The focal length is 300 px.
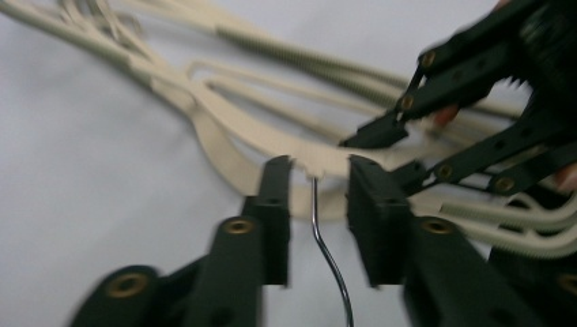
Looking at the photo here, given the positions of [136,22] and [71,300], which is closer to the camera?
[71,300]

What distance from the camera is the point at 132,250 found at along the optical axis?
142mm

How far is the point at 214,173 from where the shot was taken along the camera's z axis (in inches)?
6.46

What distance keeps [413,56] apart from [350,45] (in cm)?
5.1

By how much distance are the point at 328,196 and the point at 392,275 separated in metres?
0.092

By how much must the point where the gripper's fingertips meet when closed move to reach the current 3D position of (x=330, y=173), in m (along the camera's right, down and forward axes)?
(0.008, -0.003, 0.013)

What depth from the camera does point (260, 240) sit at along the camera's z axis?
69 millimetres

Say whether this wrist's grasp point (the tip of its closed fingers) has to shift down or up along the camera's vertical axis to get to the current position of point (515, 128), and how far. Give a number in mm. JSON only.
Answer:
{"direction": "up", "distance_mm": 21}

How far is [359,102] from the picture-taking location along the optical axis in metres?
0.207

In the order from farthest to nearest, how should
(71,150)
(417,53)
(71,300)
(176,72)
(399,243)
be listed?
(417,53)
(176,72)
(71,150)
(71,300)
(399,243)

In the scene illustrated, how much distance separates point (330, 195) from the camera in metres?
0.170

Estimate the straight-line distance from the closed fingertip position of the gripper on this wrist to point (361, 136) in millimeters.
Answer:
51

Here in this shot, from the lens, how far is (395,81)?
212mm

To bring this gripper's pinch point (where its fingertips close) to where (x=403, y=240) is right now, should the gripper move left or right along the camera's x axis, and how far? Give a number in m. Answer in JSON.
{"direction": "right", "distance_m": 0.020}

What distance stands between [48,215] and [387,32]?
0.255 m

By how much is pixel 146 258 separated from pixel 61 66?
13.0cm

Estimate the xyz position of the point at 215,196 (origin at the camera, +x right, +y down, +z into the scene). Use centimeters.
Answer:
(-3.9, 1.8, 15.9)

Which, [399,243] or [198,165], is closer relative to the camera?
[399,243]

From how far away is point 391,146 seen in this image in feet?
0.516

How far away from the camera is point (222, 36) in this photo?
0.682ft

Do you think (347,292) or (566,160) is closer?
(566,160)

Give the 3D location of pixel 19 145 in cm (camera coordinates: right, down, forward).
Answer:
(-14.1, -1.0, 15.4)

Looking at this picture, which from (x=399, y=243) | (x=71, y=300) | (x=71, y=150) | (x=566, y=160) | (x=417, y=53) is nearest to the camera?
(x=399, y=243)

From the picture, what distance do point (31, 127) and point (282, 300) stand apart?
0.530 ft

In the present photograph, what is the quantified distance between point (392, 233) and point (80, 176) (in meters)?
0.155

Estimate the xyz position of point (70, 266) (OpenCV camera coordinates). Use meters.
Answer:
(-0.101, 0.047, 0.135)

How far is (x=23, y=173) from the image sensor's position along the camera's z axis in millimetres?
148
